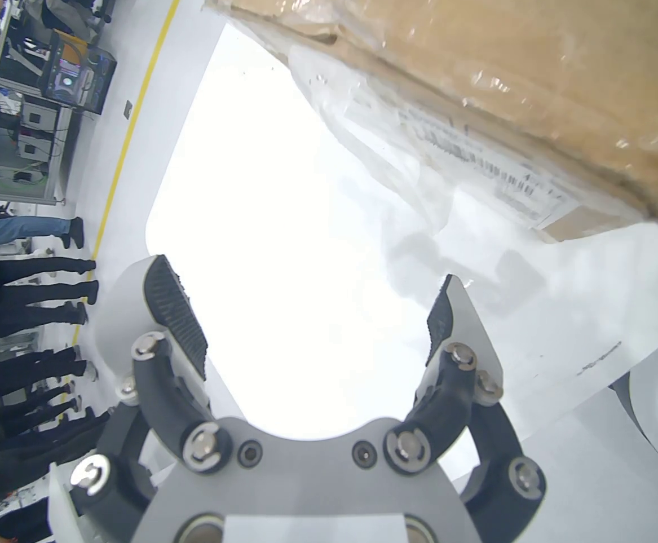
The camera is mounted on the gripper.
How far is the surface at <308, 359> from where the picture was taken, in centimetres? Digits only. 32.3
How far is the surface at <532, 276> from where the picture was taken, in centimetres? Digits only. 21.1
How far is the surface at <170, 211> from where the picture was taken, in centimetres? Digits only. 46.3
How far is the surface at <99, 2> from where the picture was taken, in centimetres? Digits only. 207.2
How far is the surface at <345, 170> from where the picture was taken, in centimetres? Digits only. 28.5
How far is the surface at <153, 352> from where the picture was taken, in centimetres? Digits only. 7.6
